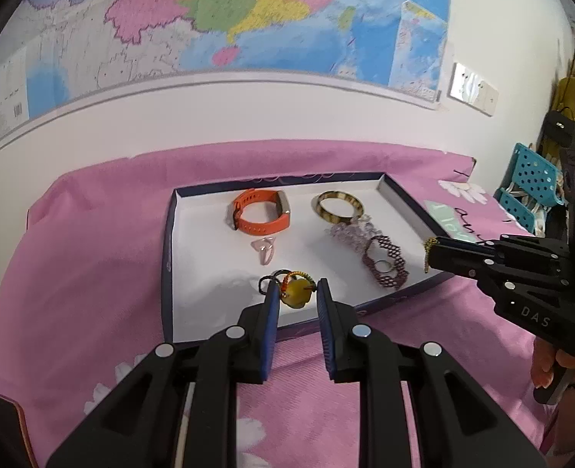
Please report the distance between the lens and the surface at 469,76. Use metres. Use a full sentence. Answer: In this image, the depth of the surface at 469,76 is roughly 0.327 meters.
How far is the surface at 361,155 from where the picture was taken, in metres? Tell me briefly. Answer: The depth at the surface at 361,155 is 0.388 meters.
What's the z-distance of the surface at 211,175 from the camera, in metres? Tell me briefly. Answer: The surface at 211,175 sits 0.330 meters from the camera.
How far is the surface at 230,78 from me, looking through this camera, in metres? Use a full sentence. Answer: From the viewpoint of this photo, the surface at 230,78 is 0.269 meters away.
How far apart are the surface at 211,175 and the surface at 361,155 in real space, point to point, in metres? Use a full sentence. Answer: The segment joining the surface at 211,175 and the surface at 361,155 has a length of 0.257 meters.
